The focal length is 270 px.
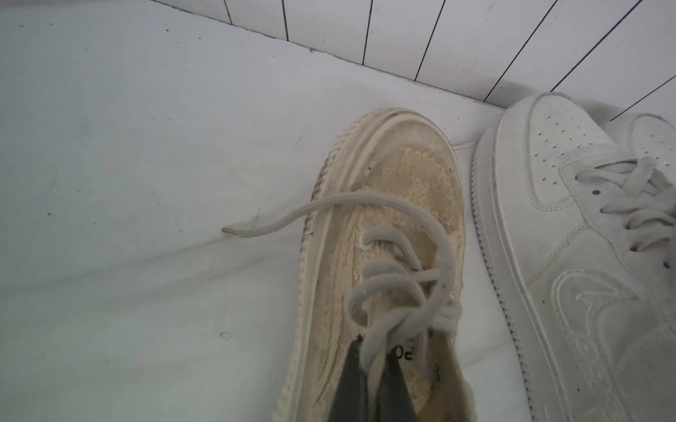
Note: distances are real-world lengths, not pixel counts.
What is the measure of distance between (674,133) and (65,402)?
1.427 feet

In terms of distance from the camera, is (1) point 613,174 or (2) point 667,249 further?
(1) point 613,174

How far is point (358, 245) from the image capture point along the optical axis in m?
0.106

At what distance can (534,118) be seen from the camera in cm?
18.9

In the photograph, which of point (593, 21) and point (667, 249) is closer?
point (667, 249)

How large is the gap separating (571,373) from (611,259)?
0.061 meters

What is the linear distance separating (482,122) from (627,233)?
5.56 inches

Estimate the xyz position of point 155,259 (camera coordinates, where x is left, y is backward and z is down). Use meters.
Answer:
(0.112, -0.182, 0.028)

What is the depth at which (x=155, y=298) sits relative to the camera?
0.576ft

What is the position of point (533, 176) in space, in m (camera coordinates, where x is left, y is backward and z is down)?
(-0.134, -0.171, -0.022)

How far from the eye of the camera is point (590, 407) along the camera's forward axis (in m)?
0.127

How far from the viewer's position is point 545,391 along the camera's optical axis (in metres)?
0.157

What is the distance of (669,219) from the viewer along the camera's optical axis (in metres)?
0.119

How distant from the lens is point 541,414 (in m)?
0.162

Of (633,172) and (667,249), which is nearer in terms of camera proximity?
(667,249)

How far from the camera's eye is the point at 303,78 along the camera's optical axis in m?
0.234

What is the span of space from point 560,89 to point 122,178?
37.6cm
